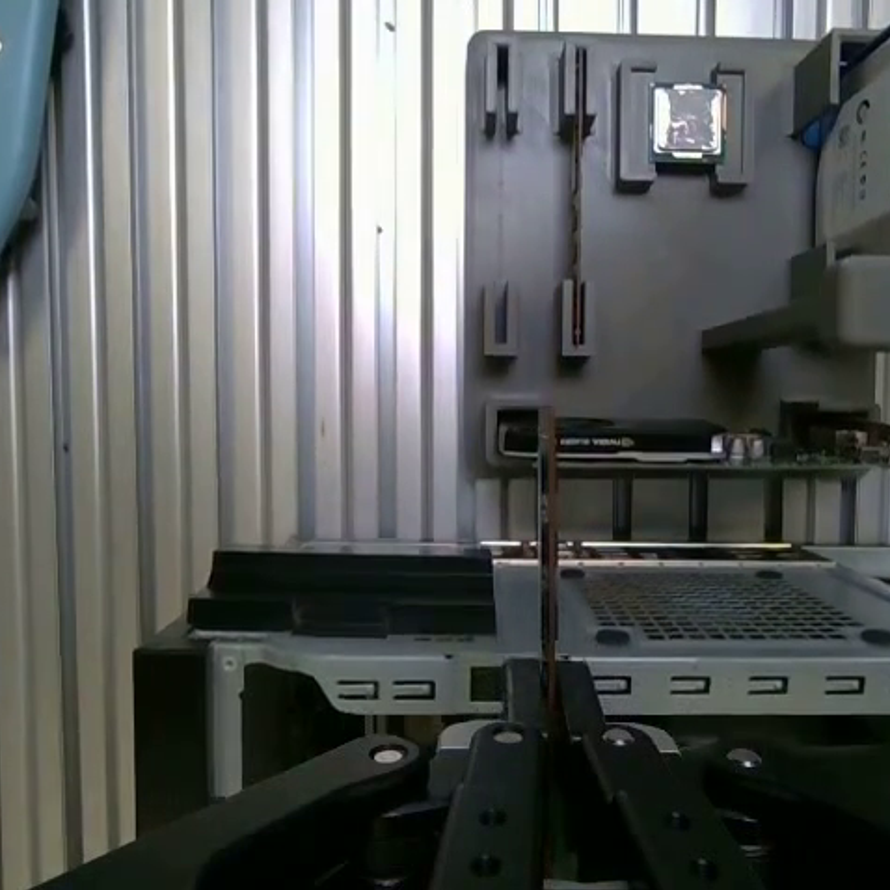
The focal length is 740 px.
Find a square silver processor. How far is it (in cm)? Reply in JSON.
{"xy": [686, 110], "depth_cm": 34.0}
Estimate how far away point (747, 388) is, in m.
0.362
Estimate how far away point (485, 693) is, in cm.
19.9
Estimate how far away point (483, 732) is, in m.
0.117
